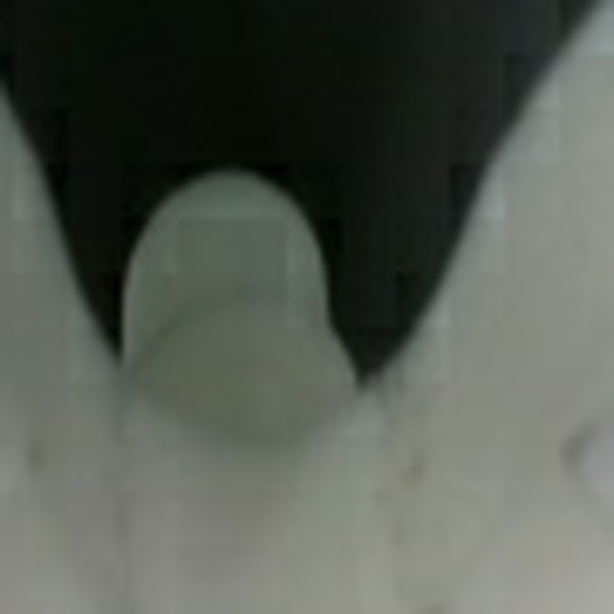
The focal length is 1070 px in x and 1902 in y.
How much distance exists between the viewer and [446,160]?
10.6cm

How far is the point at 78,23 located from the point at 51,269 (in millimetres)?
45

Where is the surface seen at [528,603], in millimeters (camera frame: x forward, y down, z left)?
(52, 8, -10)

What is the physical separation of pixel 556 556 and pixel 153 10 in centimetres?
5.9

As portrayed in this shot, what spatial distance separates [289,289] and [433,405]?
0.037m

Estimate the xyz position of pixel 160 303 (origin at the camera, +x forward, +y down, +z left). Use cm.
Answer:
(9.0, 0.0, 1.2)

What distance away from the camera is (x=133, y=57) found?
0.100m

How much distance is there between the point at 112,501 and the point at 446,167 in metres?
0.057

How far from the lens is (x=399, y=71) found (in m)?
0.103

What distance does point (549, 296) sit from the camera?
1.95 inches

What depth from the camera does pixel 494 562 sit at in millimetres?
50

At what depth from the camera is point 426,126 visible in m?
0.105

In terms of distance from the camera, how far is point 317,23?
10.1cm

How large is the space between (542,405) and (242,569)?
18 mm

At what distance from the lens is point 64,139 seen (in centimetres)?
10.1

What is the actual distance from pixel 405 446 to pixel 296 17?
1.89 inches

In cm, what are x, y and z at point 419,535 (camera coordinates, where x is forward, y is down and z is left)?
(5.4, 0.6, -0.5)

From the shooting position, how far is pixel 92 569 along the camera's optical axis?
0.163 ft
